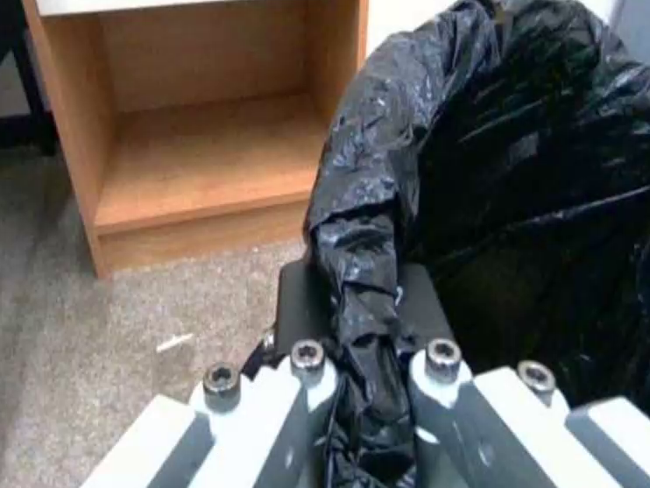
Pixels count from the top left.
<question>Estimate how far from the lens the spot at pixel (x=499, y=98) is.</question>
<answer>6.4 in</answer>
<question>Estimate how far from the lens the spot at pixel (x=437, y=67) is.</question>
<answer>5.4 in</answer>
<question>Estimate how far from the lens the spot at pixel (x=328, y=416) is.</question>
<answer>3.6 in</answer>
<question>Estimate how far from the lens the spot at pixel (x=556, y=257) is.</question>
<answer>8.2 in</answer>
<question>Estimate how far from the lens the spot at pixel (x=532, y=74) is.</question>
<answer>6.4 in</answer>
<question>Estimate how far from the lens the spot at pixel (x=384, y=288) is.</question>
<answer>3.9 in</answer>
